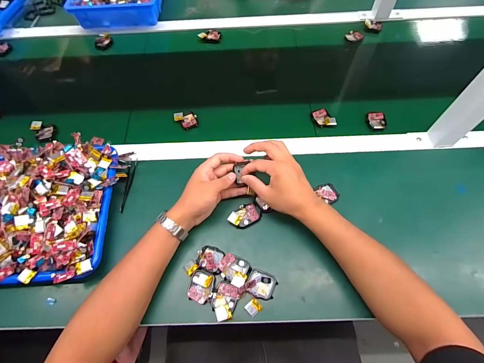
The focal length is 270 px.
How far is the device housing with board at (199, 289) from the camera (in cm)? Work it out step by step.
Edges: (207, 271), (197, 302)
True span ≈ 5.3 cm
Span in the image = √((207 − 197)² + (302 − 271)²) = 33 px
Depth = focal length × true span / span in the image = 270 × 5.3 / 33 = 43.4 cm
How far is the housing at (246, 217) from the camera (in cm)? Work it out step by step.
Edges: (231, 223), (258, 207)
True span ≈ 5.7 cm
Span in the image = √((258 − 231)² + (223 − 207)²) = 31 px
Depth = focal length × true span / span in the image = 270 × 5.7 / 31 = 49.6 cm
